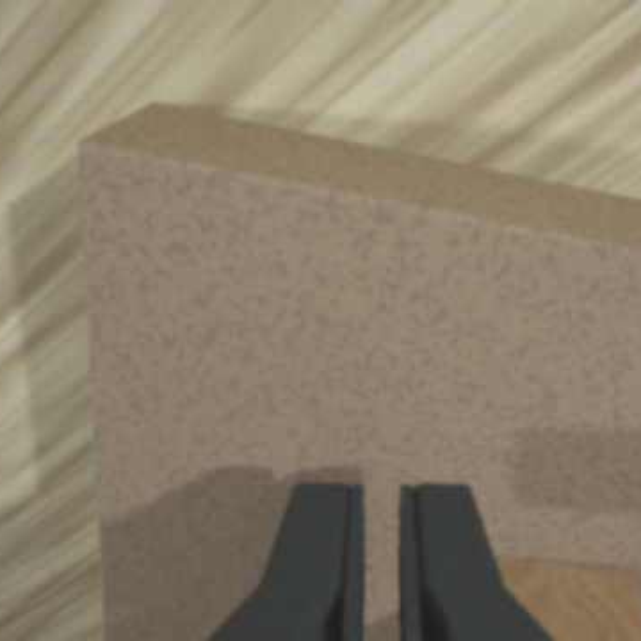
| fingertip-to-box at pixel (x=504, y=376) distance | 3 cm. |
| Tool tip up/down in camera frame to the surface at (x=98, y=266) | Up. |
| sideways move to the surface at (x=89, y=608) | Left: 9 cm. |
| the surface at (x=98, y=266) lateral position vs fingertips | Left: 4 cm. |
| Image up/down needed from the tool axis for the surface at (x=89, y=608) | Down. |
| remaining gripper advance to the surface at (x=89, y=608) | 5 cm. |
